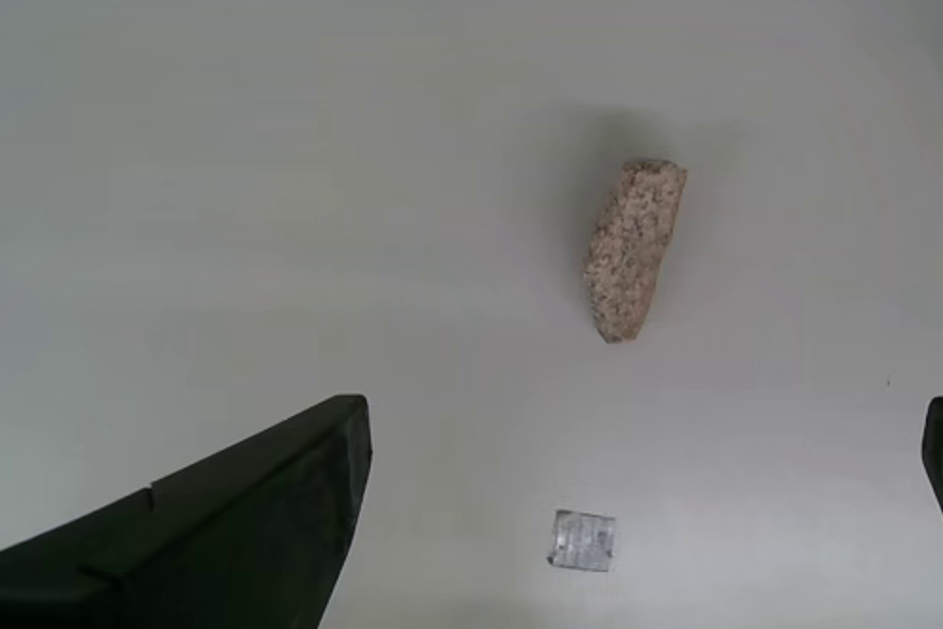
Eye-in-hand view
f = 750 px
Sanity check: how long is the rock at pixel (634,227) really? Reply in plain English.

67 mm or so.

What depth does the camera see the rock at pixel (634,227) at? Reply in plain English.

249 mm.

